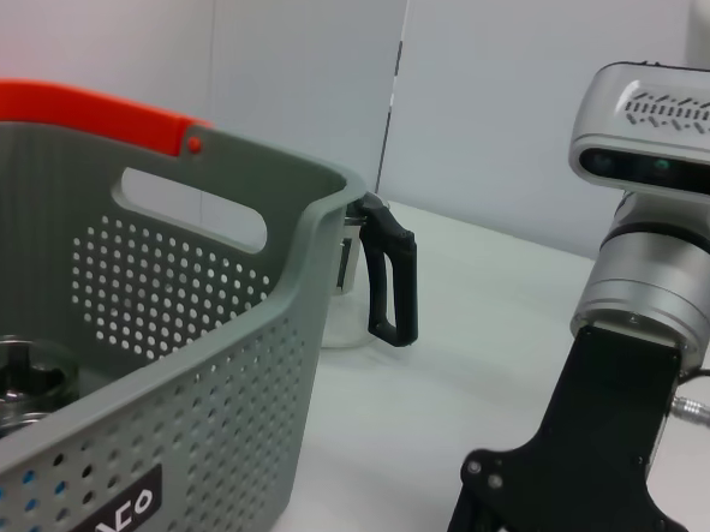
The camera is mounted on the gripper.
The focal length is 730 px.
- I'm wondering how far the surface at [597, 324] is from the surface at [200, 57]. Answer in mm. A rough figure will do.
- 414 millimetres
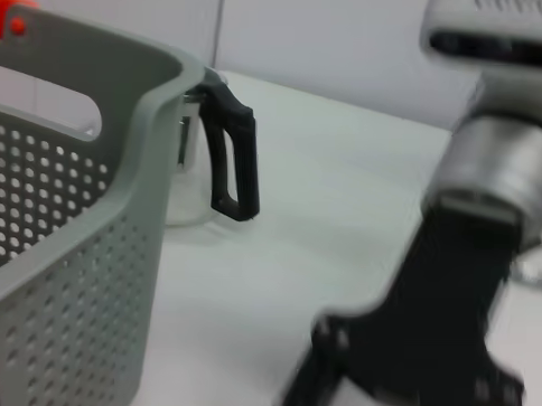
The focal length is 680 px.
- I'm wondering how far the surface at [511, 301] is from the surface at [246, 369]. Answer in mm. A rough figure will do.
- 236 millimetres
